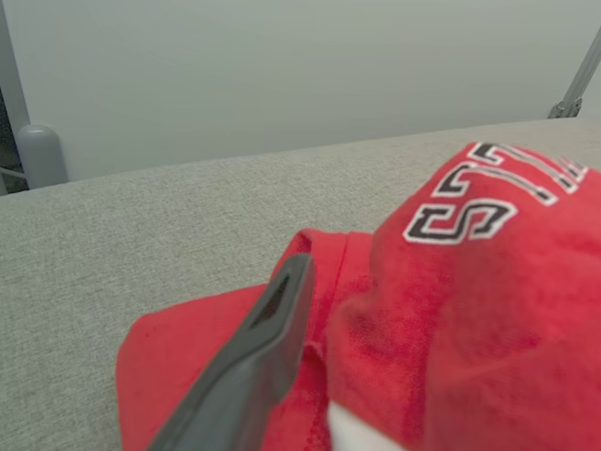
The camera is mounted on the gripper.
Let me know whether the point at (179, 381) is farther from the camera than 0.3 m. no
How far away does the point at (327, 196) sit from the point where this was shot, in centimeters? 30.2
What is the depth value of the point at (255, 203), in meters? 0.291
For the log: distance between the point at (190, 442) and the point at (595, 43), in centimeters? 113.5
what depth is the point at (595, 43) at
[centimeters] 88.1
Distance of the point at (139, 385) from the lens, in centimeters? 15.4
